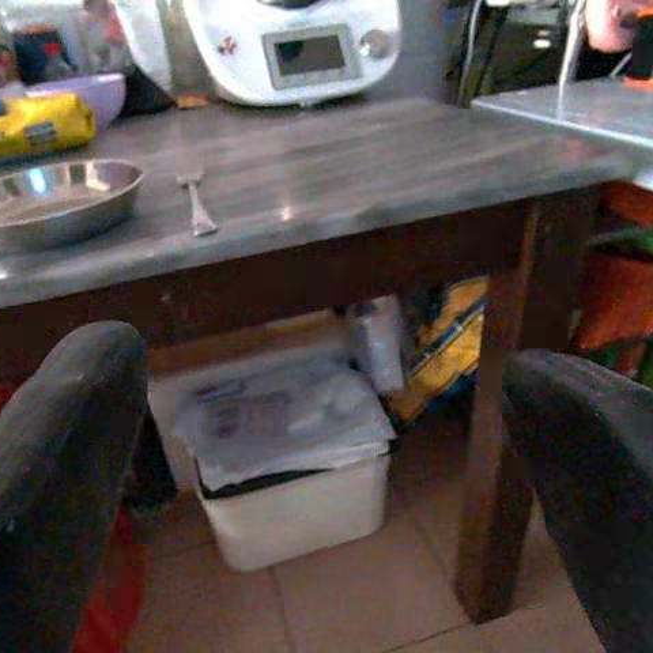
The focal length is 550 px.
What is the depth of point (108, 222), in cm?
41.7
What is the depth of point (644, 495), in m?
0.065
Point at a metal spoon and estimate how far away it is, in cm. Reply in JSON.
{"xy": [189, 180], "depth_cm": 52.7}
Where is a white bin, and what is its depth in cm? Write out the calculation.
Position in the image: (267, 527)
Edge pixels: (215, 532), (386, 499)
Size in the image = sqrt((386 - 215)**2 + (532 - 499)**2) = 174 px
Physical size ~ 30.2 cm
Distance from the camera = focal length * physical size / size in the image = 550 * 30.2 / 174 = 95.5 cm
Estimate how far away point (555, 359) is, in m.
0.092
